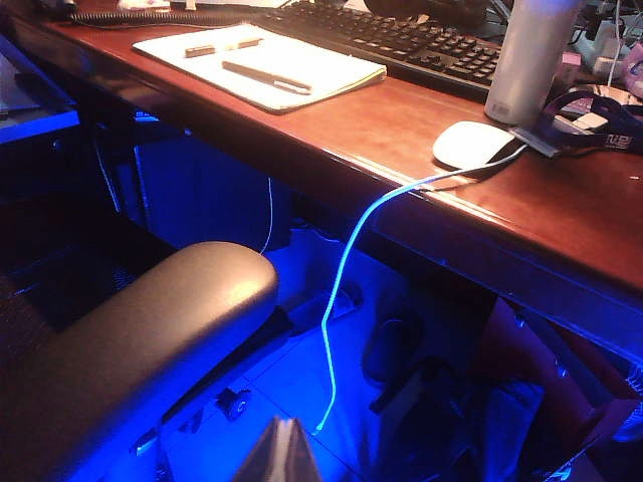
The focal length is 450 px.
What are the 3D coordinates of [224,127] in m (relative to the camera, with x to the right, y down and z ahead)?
(-0.120, -0.131, 0.519)

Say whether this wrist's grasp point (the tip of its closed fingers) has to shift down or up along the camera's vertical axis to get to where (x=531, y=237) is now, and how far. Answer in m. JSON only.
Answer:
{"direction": "up", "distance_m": 0.042}

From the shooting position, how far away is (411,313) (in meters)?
1.356

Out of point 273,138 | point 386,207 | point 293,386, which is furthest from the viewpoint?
point 293,386

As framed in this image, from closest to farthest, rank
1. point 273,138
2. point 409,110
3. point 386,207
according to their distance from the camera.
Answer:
point 386,207 < point 273,138 < point 409,110

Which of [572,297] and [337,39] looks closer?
[572,297]

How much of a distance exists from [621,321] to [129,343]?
1.112 feet

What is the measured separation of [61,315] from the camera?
0.577 m

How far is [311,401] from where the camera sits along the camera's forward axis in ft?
3.696

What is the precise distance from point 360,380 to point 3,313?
32.54 inches

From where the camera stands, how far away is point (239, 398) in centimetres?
62.3

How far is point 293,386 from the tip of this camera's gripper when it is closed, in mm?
1114

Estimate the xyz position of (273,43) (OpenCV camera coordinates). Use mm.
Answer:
(-83, -293, 675)

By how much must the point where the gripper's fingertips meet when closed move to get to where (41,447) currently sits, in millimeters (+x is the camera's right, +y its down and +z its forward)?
(-142, 70, 145)

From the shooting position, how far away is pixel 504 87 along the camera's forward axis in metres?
0.518

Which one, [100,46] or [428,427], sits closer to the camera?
[100,46]

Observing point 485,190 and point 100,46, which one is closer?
point 485,190

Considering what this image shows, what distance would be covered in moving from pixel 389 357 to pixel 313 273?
402 mm

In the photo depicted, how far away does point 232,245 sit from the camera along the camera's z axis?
394 millimetres

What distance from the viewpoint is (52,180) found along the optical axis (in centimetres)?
82.2

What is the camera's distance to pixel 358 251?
1588mm

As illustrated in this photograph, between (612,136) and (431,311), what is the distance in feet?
3.124

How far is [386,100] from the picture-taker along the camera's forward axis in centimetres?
56.4

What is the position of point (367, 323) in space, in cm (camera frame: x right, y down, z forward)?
(10.9, 23.9, 133.0)

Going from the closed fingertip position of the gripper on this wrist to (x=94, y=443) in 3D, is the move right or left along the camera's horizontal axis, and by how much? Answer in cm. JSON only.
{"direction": "left", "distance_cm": 12.1}

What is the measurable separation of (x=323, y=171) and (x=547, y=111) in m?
0.289

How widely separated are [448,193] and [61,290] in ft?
1.700
